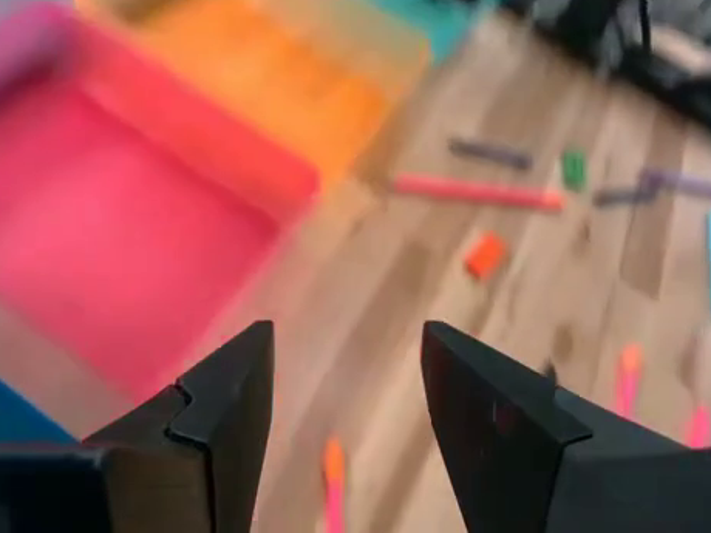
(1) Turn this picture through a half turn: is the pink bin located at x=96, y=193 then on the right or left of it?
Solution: right
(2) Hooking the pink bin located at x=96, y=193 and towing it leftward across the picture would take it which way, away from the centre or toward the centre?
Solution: away from the centre
